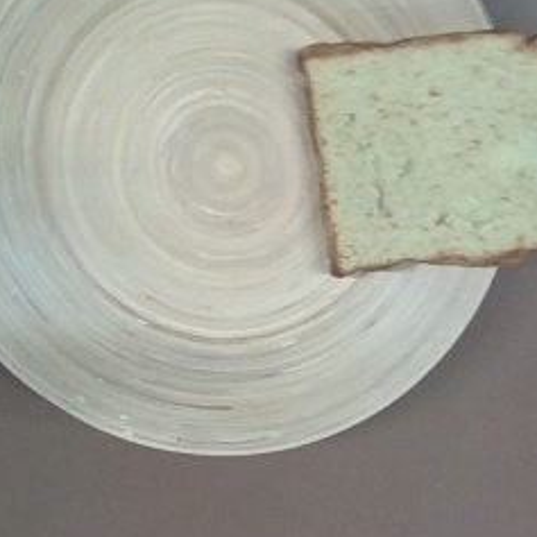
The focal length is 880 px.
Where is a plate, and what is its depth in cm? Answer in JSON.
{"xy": [112, 162], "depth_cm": 45.9}
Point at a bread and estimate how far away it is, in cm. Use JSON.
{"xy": [458, 141], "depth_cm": 42.5}
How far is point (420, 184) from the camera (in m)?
0.44
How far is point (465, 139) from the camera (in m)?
0.42
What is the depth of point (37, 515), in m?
0.54
